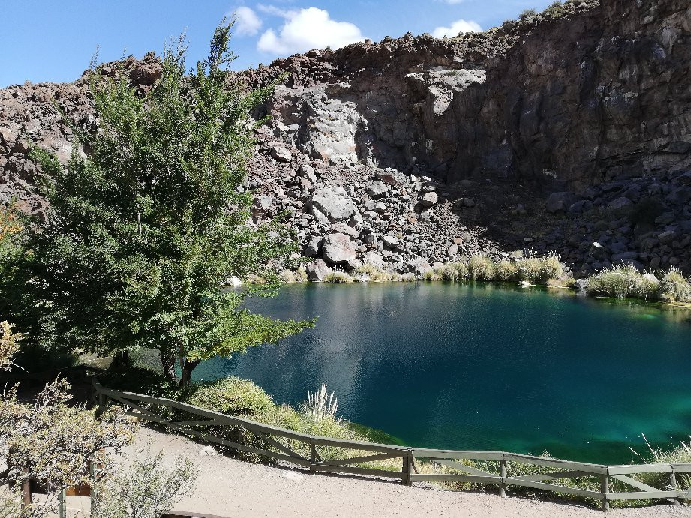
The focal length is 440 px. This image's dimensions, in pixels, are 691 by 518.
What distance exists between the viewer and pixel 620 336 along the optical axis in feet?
70.3

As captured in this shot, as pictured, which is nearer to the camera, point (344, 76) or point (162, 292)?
point (162, 292)

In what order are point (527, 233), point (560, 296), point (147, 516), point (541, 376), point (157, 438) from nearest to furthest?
point (147, 516) → point (157, 438) → point (541, 376) → point (560, 296) → point (527, 233)

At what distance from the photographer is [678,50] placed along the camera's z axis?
40.9m

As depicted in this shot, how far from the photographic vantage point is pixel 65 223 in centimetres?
1134

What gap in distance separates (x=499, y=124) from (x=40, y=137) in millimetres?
47629

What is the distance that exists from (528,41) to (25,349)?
55705 millimetres

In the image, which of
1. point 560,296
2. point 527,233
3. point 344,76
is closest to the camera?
point 560,296

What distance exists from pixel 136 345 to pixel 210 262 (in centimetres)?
251

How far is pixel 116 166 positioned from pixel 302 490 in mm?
8809

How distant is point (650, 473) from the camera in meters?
8.50

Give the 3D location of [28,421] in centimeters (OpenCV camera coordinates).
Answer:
(-298, 153, 415)

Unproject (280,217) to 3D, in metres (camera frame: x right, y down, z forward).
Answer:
(-1.80, -1.17, 12.26)

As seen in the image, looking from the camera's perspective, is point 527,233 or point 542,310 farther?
point 527,233

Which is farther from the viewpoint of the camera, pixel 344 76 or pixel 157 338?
pixel 344 76

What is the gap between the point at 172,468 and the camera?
802 cm

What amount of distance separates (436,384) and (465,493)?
7.52 metres

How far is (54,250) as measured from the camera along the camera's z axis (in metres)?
10.2

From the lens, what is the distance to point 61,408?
4434 millimetres

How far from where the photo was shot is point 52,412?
4.75 metres

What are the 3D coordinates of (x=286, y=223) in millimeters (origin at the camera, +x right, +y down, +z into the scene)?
(-5908, -3636, 44469)

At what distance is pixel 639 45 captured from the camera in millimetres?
42438

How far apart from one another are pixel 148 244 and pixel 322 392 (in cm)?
640
